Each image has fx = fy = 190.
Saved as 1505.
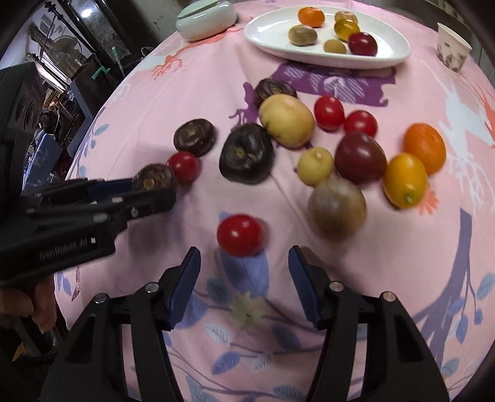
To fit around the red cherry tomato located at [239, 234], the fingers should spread 3.1 cm.
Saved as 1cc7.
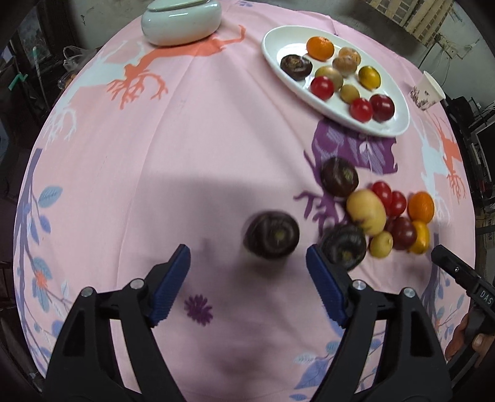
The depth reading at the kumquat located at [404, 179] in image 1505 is 9.0 cm.
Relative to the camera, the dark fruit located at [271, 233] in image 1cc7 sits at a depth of 14.3 cm.
